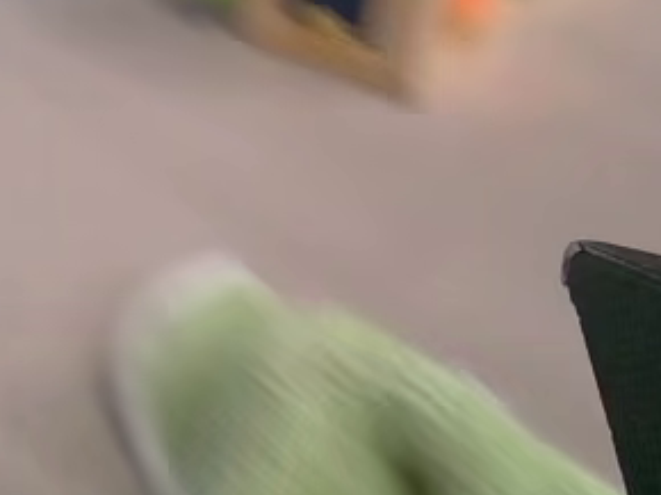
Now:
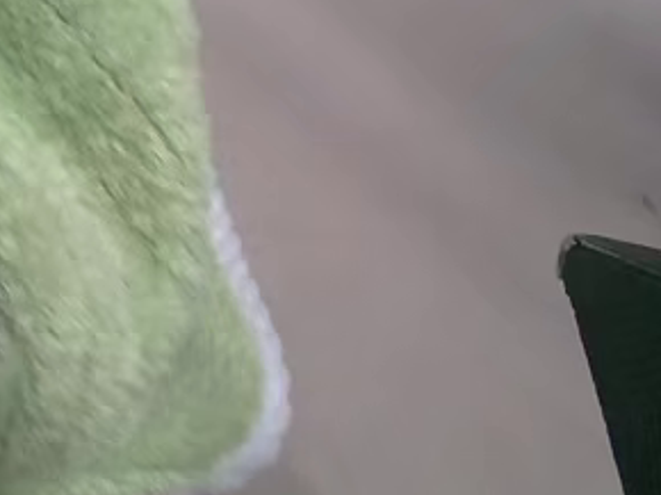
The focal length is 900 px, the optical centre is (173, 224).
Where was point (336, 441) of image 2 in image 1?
out of view
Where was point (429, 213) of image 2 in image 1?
out of view
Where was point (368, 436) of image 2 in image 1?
out of view
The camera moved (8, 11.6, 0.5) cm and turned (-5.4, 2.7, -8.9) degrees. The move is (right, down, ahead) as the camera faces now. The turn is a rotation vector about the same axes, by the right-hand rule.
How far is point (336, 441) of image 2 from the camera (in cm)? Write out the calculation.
In image 1: out of view, so can't triangulate
Depth by eye: about 18.7 cm
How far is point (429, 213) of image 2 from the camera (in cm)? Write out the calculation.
In image 1: out of view, so can't triangulate
Depth by eye: about 24.9 cm
